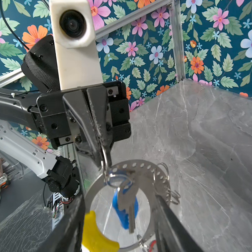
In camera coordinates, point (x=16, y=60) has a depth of 53.4 centimeters.
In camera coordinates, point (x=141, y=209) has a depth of 40.9 centimeters.
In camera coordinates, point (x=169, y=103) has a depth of 72.5 centimeters.
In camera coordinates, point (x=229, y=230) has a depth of 32.8 centimeters.
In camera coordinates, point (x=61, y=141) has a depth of 17.0 centimeters.
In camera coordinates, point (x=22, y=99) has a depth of 25.7 centimeters.
